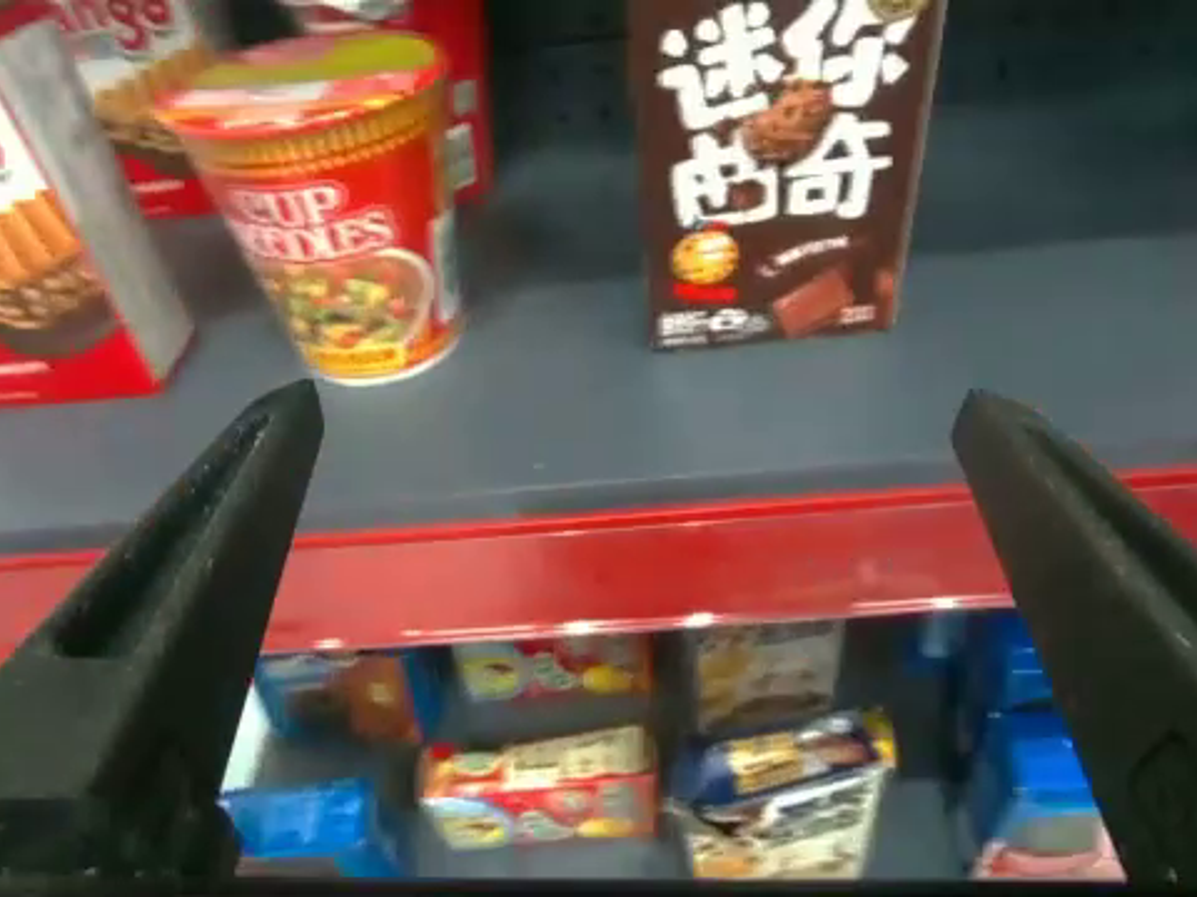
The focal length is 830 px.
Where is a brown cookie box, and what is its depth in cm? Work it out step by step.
Position in the image: (789, 163)
Endpoints: (642, 175), (918, 175)
Apparent size = 918 - 642 = 276 px
Actual size: about 9.2 cm
Distance = focal length * actual size / apparent size = 830 * 9.2 / 276 = 27.7 cm
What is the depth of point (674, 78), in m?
0.24
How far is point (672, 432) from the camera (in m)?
0.28
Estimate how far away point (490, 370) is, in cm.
31.3
